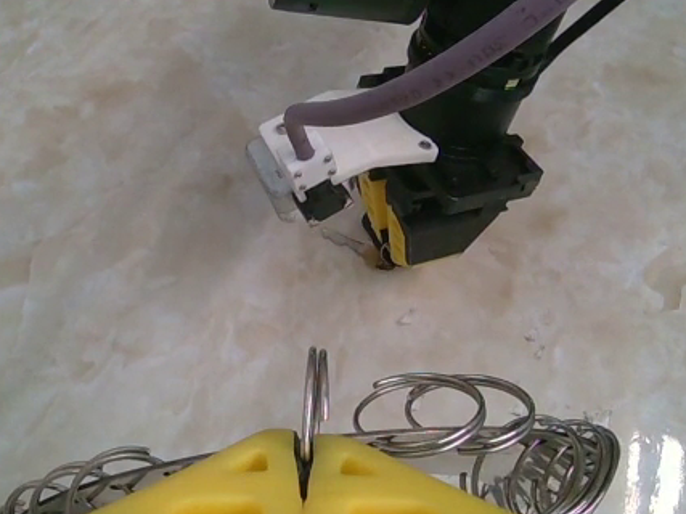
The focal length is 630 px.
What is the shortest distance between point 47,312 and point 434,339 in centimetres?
22.9

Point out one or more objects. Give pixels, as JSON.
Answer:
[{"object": "keyring", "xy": [314, 386]}]

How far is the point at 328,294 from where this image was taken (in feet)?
1.254

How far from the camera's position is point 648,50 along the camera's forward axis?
51.9 centimetres

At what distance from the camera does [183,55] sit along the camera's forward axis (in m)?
0.496

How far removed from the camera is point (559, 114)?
1.557ft

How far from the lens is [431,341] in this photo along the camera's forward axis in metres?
0.368

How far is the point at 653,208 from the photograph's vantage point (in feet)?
1.409

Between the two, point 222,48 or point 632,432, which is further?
point 222,48

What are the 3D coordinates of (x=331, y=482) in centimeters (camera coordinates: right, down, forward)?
(-0.1, 2.7, 7.6)

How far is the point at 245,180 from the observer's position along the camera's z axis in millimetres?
428

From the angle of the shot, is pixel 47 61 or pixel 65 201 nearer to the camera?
pixel 65 201

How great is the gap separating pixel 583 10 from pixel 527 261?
0.263m

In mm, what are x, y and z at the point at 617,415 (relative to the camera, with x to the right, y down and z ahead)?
(146, 84, 349)

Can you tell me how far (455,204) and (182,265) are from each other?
18.4cm

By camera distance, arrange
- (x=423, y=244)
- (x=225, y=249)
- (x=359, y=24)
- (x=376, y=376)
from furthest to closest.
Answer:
1. (x=359, y=24)
2. (x=225, y=249)
3. (x=376, y=376)
4. (x=423, y=244)

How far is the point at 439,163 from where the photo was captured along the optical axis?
0.294 meters

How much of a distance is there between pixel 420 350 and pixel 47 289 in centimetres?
22.6
